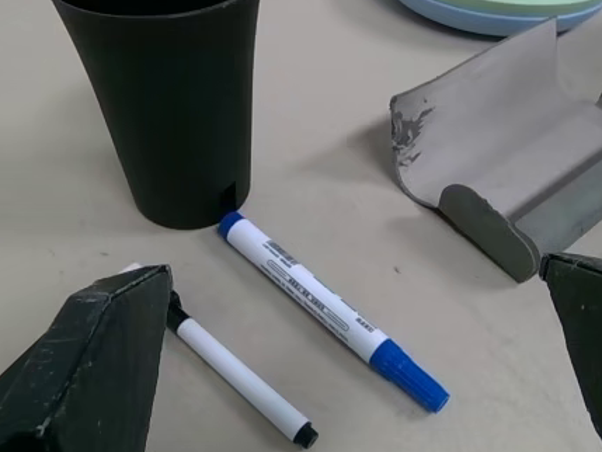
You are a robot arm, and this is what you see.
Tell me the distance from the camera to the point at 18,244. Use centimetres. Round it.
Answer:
roughly 25 centimeters
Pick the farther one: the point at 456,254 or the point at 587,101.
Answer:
the point at 587,101
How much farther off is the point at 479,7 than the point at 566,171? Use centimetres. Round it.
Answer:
roughly 8 centimeters
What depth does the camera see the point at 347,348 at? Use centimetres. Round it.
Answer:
roughly 22 centimeters
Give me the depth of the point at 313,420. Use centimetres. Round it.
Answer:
roughly 20 centimeters
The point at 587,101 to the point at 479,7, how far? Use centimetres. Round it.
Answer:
roughly 10 centimeters
